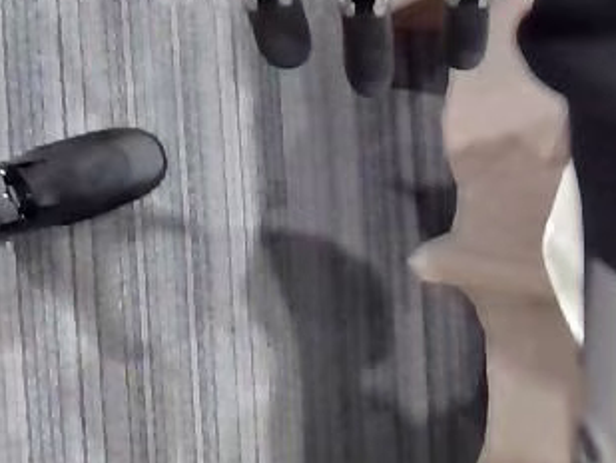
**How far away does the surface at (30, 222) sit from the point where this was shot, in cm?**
around 54.7 cm

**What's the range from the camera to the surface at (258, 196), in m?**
around 0.633 m

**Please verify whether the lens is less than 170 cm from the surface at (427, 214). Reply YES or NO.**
YES

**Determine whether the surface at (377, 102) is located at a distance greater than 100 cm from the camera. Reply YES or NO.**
NO

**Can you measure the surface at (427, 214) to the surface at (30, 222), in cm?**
around 38.0 cm

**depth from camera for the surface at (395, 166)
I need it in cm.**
around 66.8 cm

